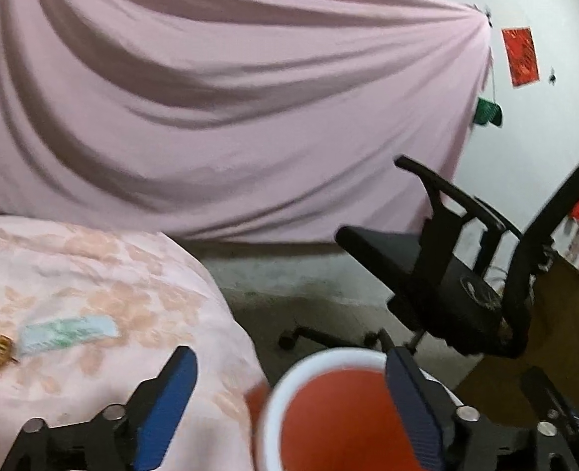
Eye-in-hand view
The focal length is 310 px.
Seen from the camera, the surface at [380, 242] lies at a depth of 68 centimetres.
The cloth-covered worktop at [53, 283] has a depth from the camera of 19 centimetres.
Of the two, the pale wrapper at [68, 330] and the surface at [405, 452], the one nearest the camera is the pale wrapper at [68, 330].
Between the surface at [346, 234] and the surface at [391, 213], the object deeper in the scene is the surface at [391, 213].
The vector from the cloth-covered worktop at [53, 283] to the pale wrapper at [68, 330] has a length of 5 centimetres.
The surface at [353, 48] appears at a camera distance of 84 centimetres.
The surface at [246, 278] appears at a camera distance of 118 centimetres.
